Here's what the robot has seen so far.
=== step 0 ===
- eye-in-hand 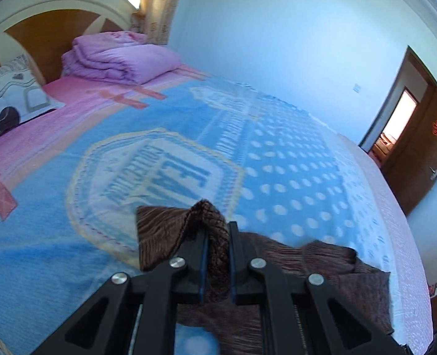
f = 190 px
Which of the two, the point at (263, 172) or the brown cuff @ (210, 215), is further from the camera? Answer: The point at (263, 172)
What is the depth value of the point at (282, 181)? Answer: 459 mm
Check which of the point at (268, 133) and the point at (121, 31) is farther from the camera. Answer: The point at (121, 31)
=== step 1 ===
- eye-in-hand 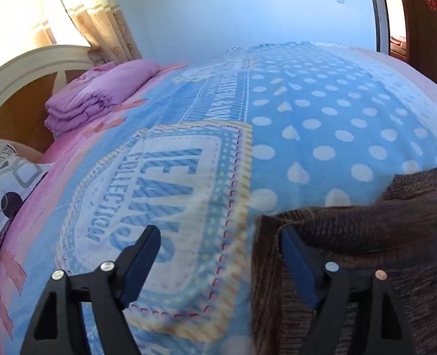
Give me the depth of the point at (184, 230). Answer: 185 mm
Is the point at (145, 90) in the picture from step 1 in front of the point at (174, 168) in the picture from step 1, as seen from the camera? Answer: No
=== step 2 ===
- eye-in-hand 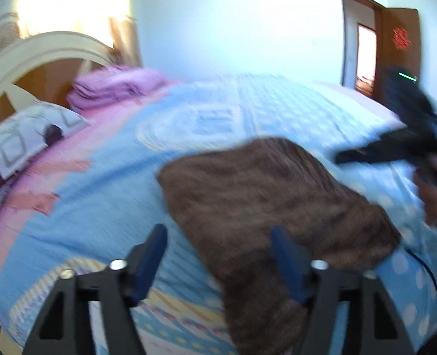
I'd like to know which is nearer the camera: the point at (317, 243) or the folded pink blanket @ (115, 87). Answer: The point at (317, 243)
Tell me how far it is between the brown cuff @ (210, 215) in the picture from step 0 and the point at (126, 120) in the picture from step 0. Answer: 433 mm
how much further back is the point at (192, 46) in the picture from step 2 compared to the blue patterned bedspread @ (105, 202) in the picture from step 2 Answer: 1584 mm
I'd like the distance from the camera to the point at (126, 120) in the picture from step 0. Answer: 438 mm
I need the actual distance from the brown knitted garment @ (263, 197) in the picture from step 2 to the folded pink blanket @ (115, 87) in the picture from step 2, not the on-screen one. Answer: 949 mm
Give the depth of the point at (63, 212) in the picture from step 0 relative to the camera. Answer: 216 mm
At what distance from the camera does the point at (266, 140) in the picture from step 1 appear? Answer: 251 mm
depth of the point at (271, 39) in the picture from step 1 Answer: 1447 mm
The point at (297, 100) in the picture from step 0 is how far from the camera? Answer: 1857 mm
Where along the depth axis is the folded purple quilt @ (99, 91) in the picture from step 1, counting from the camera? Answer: 554 mm
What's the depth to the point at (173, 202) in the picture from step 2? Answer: 217 mm
